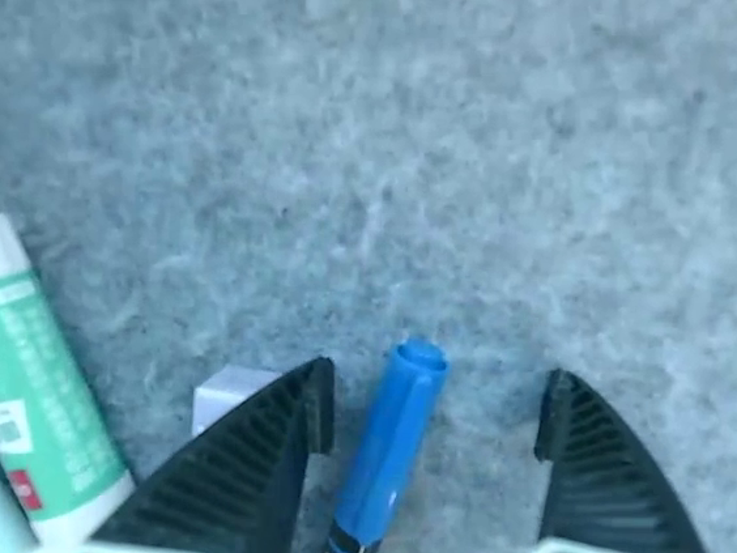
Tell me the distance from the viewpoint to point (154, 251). 12.3 centimeters, roughly.
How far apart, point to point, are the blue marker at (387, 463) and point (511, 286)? About 4.2 centimeters apart.
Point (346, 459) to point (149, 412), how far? Around 4.4 centimeters.
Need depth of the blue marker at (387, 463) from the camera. Close to 11.5 centimeters.
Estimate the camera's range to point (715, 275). That's 10.9 centimeters.
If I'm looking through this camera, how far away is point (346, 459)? Its depth is about 12.7 centimeters.
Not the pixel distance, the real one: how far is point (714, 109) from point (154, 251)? It's about 11.0 centimeters.
